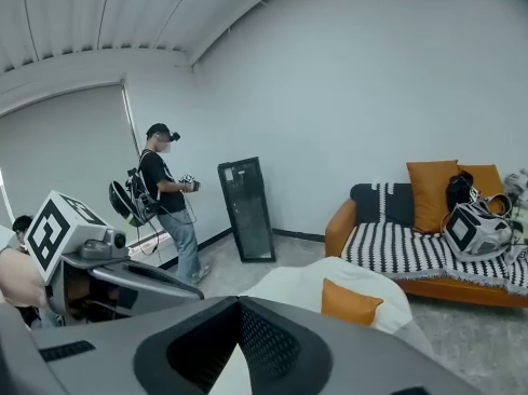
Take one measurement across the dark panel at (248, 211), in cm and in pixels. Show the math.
True size ≈ 37.2 cm
Endpoints: (229, 216), (266, 208)
Size in the image = √((266 − 229)² + (216 − 208)²) = 38 px
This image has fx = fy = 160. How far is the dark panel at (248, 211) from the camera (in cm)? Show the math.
Depth = focal length × true size ÷ size in the image = 160 × 37.2 ÷ 38 = 156.6 cm
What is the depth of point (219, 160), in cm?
237.2
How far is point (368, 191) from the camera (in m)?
1.142
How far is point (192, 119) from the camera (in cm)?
203.2
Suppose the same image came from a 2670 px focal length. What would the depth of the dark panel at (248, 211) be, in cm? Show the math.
Depth = focal length × true size ÷ size in the image = 2670 × 37.2 ÷ 38 = 2613.8 cm
